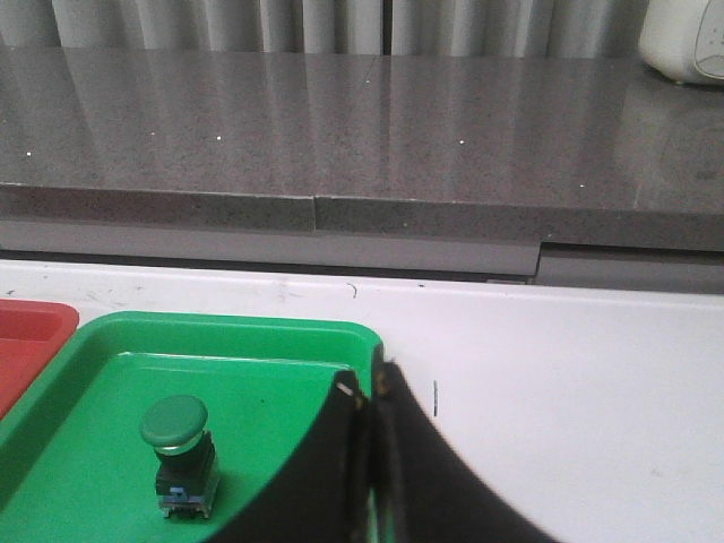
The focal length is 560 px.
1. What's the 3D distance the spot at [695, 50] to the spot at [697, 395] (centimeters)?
58.3 centimeters
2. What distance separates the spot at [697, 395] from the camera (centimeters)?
43.8 centimeters
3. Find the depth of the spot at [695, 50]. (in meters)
0.800 meters
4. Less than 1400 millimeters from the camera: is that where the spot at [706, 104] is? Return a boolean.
True
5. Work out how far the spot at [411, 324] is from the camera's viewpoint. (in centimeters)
52.0 centimeters
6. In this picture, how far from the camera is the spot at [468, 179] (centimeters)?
57.4 centimeters
